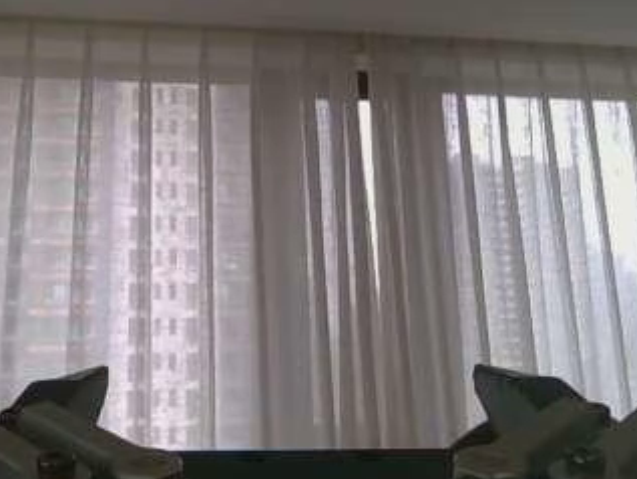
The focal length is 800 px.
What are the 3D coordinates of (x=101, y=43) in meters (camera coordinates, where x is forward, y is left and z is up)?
(2.513, 0.708, 0.642)

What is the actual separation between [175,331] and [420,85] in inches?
47.12

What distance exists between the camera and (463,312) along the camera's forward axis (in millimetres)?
2662

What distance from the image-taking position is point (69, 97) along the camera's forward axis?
2457 mm

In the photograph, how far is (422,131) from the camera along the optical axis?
275.0cm

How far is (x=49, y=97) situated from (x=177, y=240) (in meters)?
0.615

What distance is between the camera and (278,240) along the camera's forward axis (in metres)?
2.536

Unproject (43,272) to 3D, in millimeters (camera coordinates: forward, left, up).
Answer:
(2340, 830, -99)

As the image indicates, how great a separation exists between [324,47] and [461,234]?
0.787 meters

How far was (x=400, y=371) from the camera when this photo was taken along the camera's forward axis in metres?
2.556

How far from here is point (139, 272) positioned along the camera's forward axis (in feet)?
7.901

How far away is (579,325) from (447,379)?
0.508 meters

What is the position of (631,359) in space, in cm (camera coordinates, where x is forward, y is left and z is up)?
(274.8, -104.0, -39.4)

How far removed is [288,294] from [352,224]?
321 mm

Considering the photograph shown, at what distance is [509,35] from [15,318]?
181.7cm

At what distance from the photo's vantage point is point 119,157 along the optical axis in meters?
2.460

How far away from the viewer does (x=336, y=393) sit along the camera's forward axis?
250.2 centimetres

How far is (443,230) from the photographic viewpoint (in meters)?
2.706
